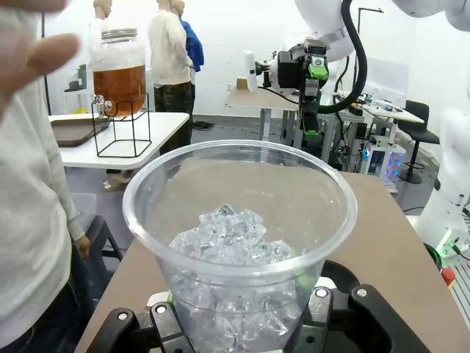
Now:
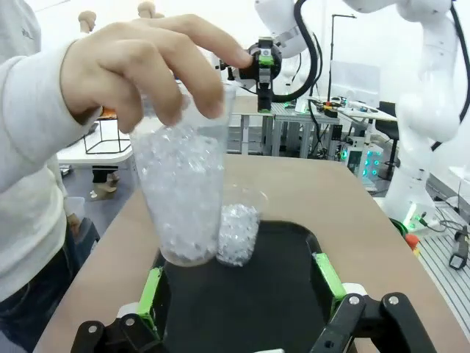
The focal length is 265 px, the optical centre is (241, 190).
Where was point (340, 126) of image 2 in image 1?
[364, 125]
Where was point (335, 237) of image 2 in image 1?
[377, 279]
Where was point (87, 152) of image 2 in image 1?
[99, 155]
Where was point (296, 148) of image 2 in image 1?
[317, 144]
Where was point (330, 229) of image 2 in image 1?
[372, 268]
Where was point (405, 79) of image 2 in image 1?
[428, 77]
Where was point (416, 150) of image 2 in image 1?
[457, 173]
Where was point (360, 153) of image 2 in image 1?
[383, 153]
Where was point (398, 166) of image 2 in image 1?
[437, 188]
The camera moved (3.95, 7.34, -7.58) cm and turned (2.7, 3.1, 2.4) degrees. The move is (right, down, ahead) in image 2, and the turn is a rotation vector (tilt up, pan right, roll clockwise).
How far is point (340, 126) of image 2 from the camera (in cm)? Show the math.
Match in image 1: (364, 125)
Lens distortion: too large to triangulate
Depth ≈ 229.4 cm
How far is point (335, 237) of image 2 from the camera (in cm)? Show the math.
Match in image 1: (377, 279)
Lens distortion: too large to triangulate
Depth ≈ 48.2 cm
